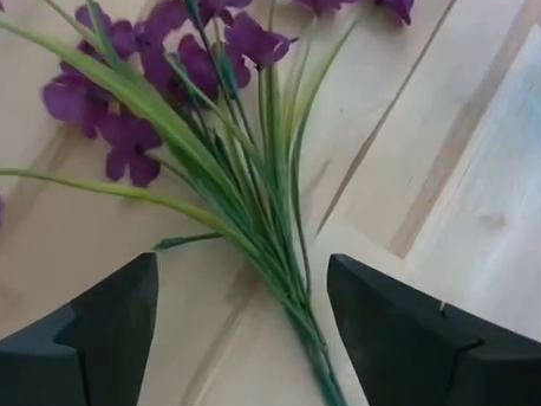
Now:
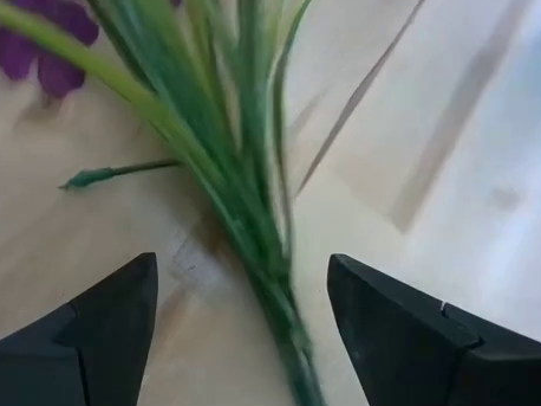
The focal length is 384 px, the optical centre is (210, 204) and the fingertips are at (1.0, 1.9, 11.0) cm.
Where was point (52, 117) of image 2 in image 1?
[140, 202]
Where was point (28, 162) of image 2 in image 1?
[127, 231]
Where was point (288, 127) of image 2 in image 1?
[303, 191]
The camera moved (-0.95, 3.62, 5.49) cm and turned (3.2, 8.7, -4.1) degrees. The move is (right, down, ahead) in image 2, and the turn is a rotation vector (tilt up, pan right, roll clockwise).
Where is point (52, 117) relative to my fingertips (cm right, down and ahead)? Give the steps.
Match in image 1: (140, 202)
Lens distortion: small
Without the rotation = (140, 202) rotated by (-3.2, -8.7, 4.1) degrees = (77, 216)
Shift in y = 216 - 117 = 99 px
Pixels from centre = 216 - 204 = 12 px
Depth = (focal length * move down - pixels from centre * move ahead) / shift = (384 * 3.62 - 12 * 5.49) / 99 = (1390.08 - 65.88) / 99 = 1324.2 / 99 = 13.4 cm
Right of the camera = (x - centre x) * depth / focal length = (52 - 210) * 13.4 / 384 = -5.5 cm
Down from the camera = (y - centre y) * depth / focal length = (117 - 204) * 13.4 / 384 = -3.0 cm
Offset = (right, down, depth) - fingertips = (-5.5, -3.0, 13.4) - (1.0, 1.9, 11.0) = (-6.5, -4.9, 2.4) cm
Is that point where the fingertips would close? no
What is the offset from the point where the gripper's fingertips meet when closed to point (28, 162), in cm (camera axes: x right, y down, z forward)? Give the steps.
Match in image 1: (127, 231)
Lens distortion: small
Without the rotation = (127, 231) rotated by (-3.2, -8.7, 4.1) degrees = (60, 246)
Shift in y = 246 - 162 = 84 px
Pixels from centre = 246 - 204 = 42 px
Depth = (focal length * move down - pixels from centre * move ahead) / shift = (384 * 3.62 - 42 * 5.49) / 84 = (1390.08 - 230.58) / 84 = 1159.5 / 84 = 13.8 cm
Right of the camera = (x - centre x) * depth / focal length = (28 - 210) * 13.8 / 384 = -6.5 cm
Down from the camera = (y - centre y) * depth / focal length = (162 - 204) * 13.8 / 384 = -1.5 cm
Offset = (right, down, depth) - fingertips = (-6.5, -1.5, 13.8) - (1.0, 1.9, 11.0) = (-7.5, -3.4, 2.8) cm
Is that point where the fingertips would close? no
